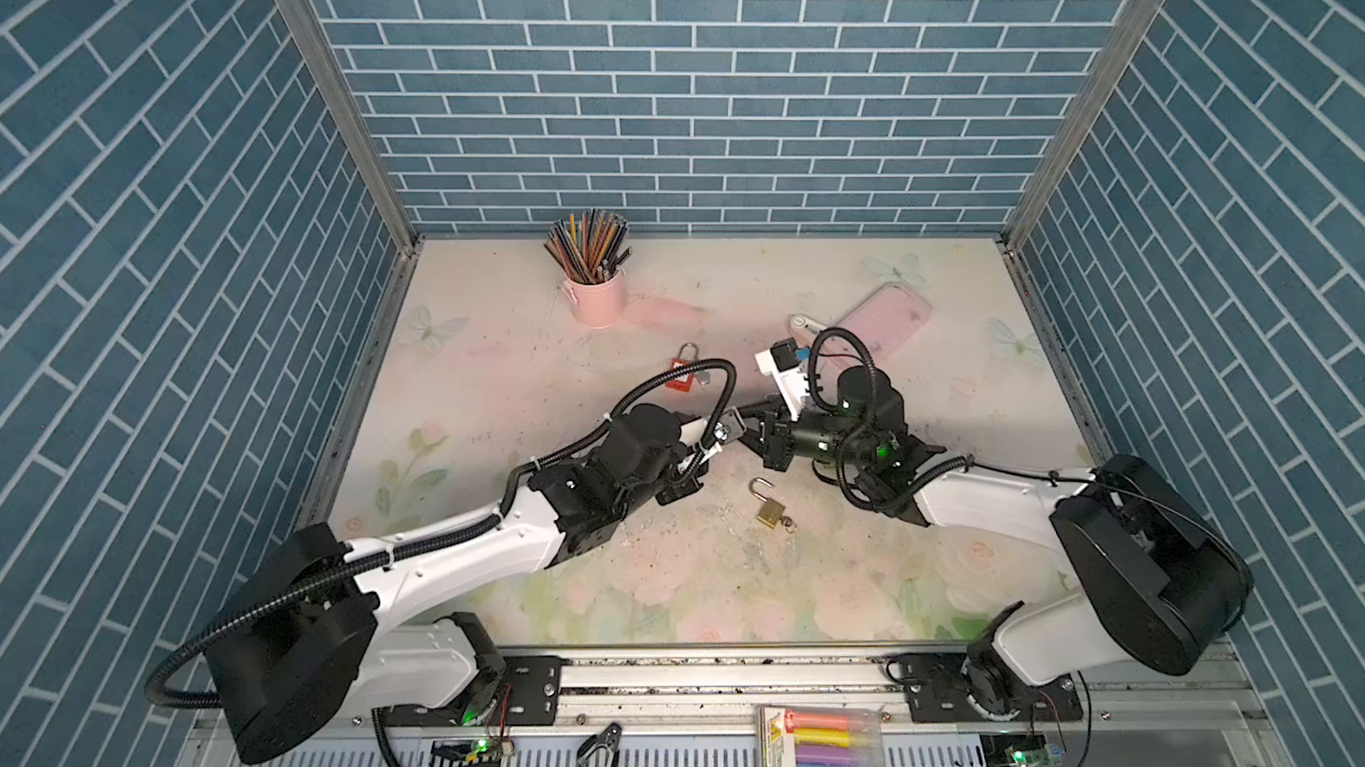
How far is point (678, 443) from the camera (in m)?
0.639
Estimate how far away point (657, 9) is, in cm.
92.7
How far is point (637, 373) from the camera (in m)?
1.042
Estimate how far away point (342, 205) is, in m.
1.058
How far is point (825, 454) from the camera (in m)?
0.744
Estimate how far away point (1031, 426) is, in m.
0.992
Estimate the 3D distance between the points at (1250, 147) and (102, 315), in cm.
124.8
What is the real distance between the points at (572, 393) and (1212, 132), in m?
0.947
